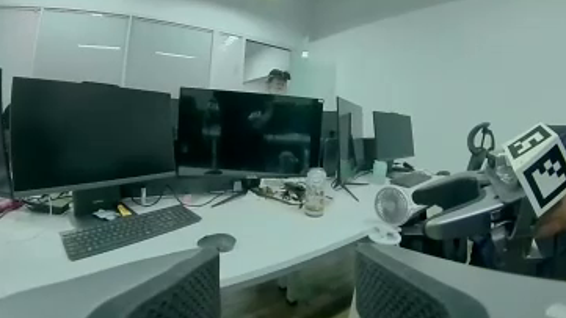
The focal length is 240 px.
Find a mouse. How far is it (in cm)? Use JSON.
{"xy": [223, 243], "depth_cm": 59.9}
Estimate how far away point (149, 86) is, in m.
2.900
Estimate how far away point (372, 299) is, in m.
0.078
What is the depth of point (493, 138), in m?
1.047
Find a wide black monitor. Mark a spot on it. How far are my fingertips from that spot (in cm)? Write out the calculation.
Where the fingertips would meet: at (307, 240), depth ~ 11.0 cm
Wide black monitor: at (234, 133), depth ~ 95.4 cm
Forward = object depth - fingertip depth = 95.4 - 11.0 = 84.4 cm
Right of the fingertips ~ -24.3 cm
Down from the fingertips ~ -4.4 cm
Straight-line distance = sqrt(forward**2 + right**2 + down**2) = sqrt(84.4**2 + (-24.3)**2 + (-4.4)**2) = 87.9 cm
